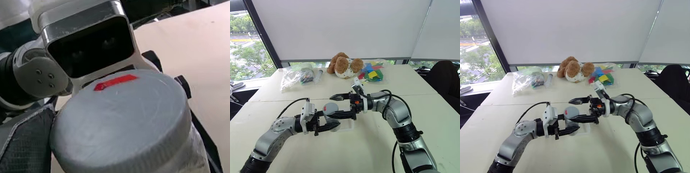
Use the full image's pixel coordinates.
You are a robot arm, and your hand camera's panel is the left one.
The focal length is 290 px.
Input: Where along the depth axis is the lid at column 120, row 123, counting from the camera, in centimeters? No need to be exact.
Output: 9 centimeters
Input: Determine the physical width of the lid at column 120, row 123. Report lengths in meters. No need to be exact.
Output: 0.04 meters
